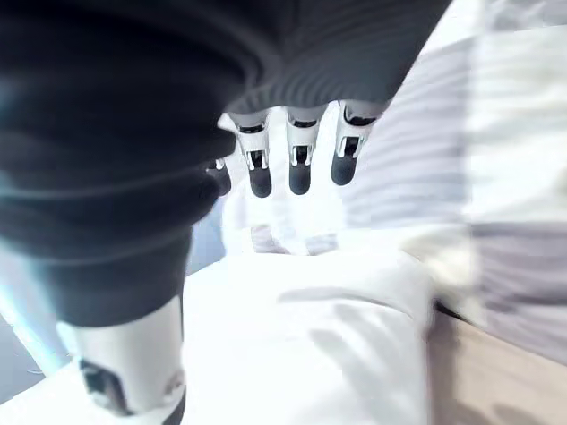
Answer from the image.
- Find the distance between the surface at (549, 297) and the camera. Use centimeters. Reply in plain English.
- Looking through the camera, the surface at (549, 297) is about 23.5cm away.
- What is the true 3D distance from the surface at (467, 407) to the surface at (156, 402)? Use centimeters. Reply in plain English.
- The 3D distance between the surface at (467, 407) and the surface at (156, 402) comes to 25.5cm.
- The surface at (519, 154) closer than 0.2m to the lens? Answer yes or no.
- no
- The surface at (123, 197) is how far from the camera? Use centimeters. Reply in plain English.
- The camera sees the surface at (123, 197) at a depth of 5.3cm.
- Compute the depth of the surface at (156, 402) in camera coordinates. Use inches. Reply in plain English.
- The depth of the surface at (156, 402) is 3.0in.
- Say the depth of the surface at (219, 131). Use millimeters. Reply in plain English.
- The surface at (219, 131) lies at roughly 63mm from the camera.
